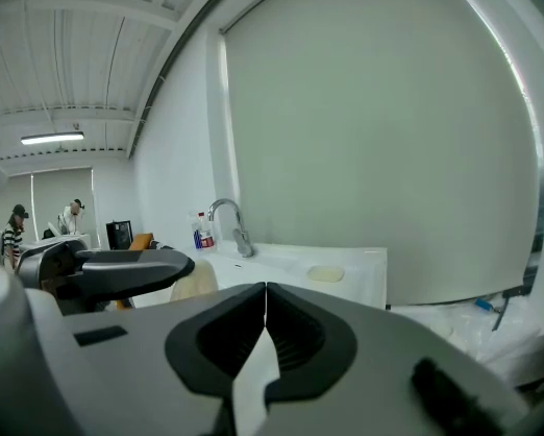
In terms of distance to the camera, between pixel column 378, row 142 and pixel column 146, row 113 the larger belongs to pixel column 146, row 113.
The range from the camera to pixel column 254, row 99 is 788 mm.
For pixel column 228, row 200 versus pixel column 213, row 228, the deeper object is pixel column 213, row 228.
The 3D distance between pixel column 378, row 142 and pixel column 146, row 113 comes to 3145 mm.
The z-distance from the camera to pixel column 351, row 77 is 481 mm.
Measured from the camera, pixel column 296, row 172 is 733 mm away.
